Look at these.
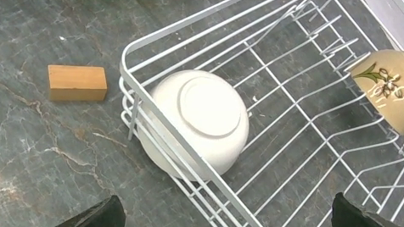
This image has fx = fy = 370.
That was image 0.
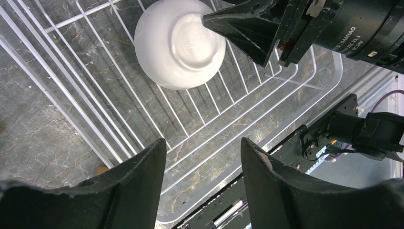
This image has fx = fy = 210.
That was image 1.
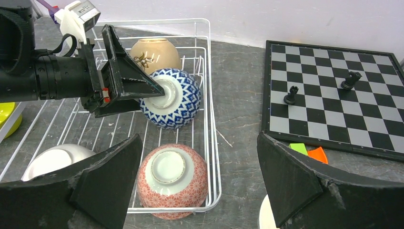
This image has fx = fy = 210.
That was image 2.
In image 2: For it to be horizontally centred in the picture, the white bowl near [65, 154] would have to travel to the right.
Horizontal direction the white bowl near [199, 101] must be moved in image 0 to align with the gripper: right.
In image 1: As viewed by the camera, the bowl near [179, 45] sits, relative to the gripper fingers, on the left.
